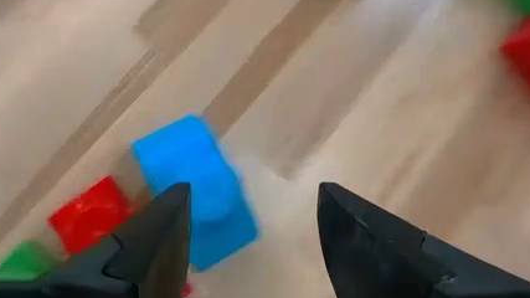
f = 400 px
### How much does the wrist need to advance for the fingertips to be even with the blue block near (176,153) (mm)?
That'd be 51 mm.

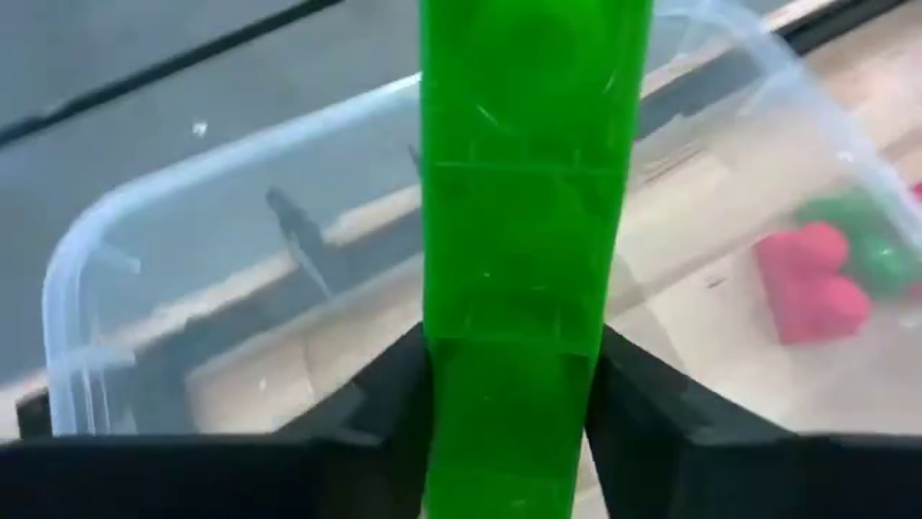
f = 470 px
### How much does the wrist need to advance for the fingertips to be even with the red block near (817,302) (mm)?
That'd be 130 mm.

